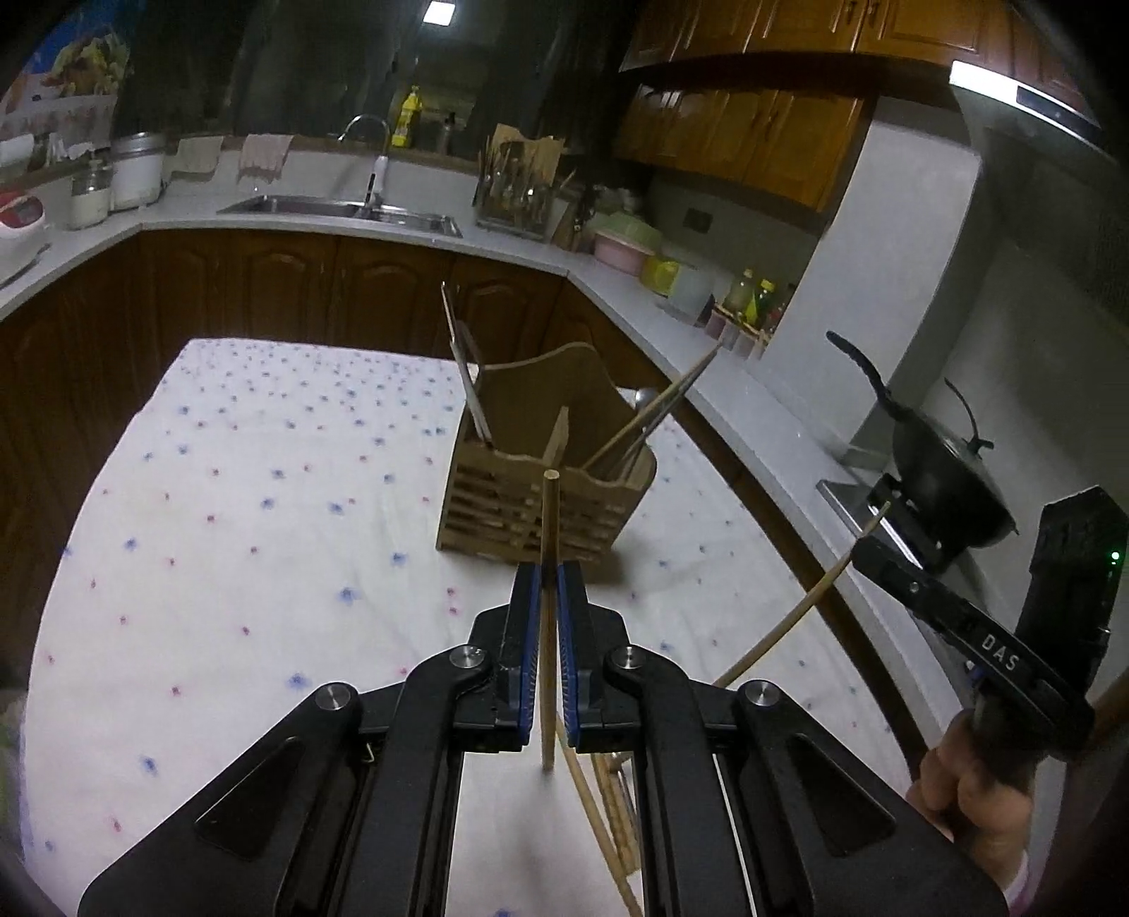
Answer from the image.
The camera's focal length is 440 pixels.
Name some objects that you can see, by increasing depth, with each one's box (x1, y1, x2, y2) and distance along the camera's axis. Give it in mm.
- wooden utensil holder: [436, 343, 656, 563]; 326 mm
- gas stove: [817, 475, 983, 706]; 573 mm
- glass jar: [732, 324, 759, 360]; 1040 mm
- glass jar: [718, 320, 741, 351]; 1092 mm
- glass jar: [705, 307, 729, 340]; 1127 mm
- yellow dish soap bottle: [392, 85, 423, 147]; 1210 mm
- stainless steel sink: [219, 195, 461, 238]; 1290 mm

